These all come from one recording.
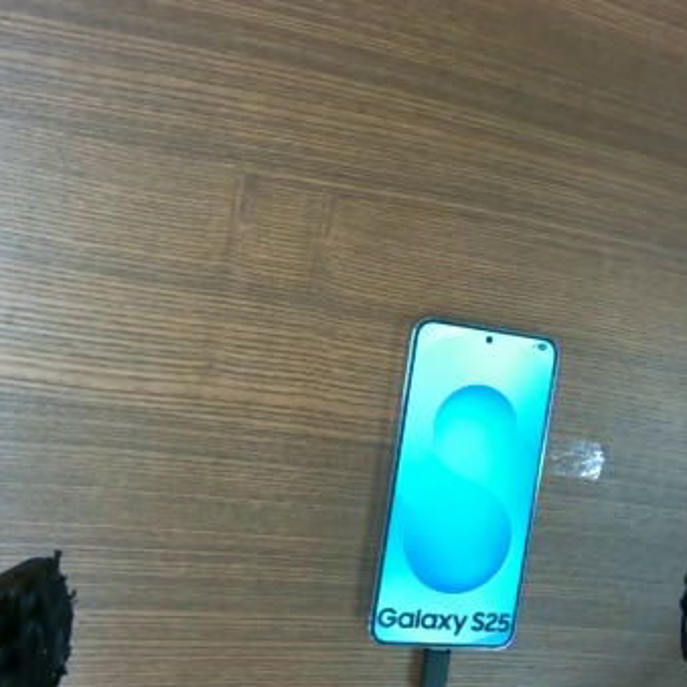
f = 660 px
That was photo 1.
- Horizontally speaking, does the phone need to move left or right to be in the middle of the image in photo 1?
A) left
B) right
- A
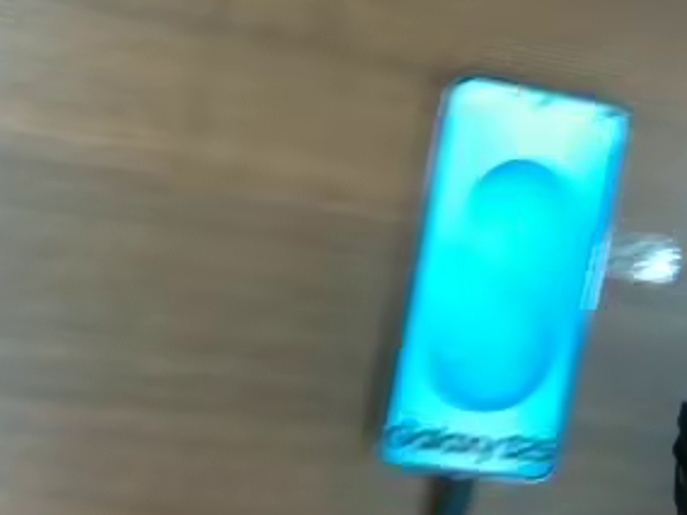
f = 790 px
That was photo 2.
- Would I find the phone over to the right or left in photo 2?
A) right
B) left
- A
